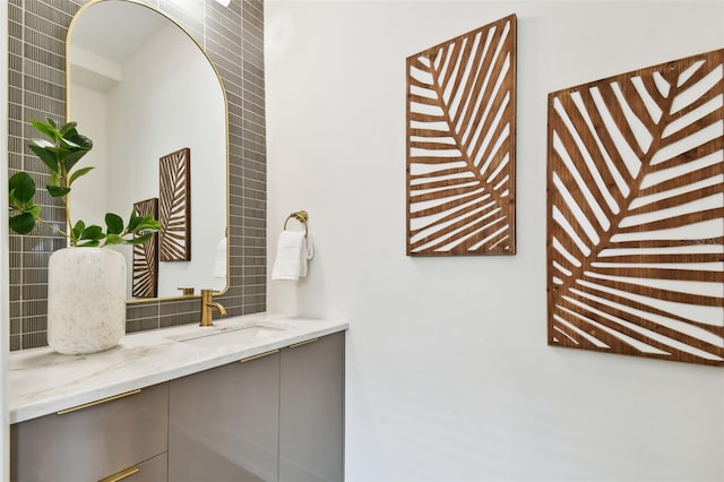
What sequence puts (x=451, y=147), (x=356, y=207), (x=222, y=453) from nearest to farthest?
(x=222, y=453) → (x=451, y=147) → (x=356, y=207)

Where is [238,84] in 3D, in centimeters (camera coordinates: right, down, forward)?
(-64, -81, 194)

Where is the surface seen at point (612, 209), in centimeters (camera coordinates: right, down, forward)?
(77, -10, 114)

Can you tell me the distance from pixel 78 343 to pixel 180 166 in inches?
33.5

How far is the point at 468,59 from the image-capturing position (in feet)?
4.63

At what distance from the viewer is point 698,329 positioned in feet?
3.36

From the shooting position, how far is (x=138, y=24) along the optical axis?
1.52 meters

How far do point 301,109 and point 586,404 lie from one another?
5.70ft

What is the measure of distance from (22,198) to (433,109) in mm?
1366

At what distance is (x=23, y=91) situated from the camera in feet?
3.93

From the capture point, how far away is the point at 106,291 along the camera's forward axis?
116 centimetres

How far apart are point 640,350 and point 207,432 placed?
132 cm

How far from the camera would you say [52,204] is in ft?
4.15

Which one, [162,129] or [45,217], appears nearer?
[45,217]

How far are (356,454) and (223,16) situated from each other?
2.21m

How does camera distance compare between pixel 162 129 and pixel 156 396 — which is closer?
pixel 156 396

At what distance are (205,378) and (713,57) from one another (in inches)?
66.8

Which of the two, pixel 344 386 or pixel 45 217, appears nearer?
pixel 45 217

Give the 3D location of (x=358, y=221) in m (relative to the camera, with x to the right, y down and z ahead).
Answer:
(-0.02, -0.09, 1.71)

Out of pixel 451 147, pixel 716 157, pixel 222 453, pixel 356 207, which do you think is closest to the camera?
pixel 716 157

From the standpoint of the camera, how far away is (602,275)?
1157 mm

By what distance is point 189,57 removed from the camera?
5.65 feet

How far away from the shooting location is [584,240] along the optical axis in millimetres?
1182
